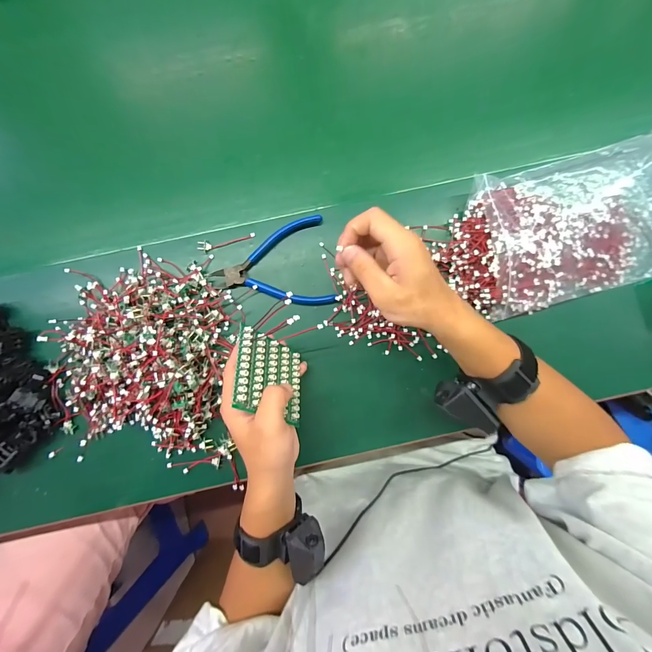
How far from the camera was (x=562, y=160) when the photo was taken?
14.60 inches

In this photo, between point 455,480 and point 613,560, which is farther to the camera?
point 455,480

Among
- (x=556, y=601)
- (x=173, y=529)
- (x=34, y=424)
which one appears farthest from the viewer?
(x=173, y=529)

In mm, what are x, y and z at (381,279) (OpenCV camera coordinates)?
(46, -39, 276)

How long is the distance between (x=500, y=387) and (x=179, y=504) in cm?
115.0

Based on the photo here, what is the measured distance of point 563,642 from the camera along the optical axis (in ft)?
0.629

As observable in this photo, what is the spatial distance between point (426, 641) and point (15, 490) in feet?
1.493

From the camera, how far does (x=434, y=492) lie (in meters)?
0.372

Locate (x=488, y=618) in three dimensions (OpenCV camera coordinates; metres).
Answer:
(0.108, 0.194, 0.217)

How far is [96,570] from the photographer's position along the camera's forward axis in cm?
50.7

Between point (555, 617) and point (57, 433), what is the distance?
0.486 m

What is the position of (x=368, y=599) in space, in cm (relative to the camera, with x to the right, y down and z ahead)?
(3.3, 21.5, 25.8)

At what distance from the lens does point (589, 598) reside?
0.678ft

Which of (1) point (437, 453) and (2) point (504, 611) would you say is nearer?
(2) point (504, 611)

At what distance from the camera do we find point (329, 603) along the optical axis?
27.4 cm

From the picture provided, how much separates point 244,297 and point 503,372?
0.286 m

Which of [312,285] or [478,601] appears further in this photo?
[312,285]

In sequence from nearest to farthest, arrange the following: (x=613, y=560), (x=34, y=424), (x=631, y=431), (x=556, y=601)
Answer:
(x=556, y=601)
(x=613, y=560)
(x=34, y=424)
(x=631, y=431)

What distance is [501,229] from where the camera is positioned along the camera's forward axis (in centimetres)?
36.4

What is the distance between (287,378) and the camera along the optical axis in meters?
0.338

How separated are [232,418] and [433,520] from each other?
0.222 metres

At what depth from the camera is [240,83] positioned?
0.413m

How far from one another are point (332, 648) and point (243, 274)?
0.344m
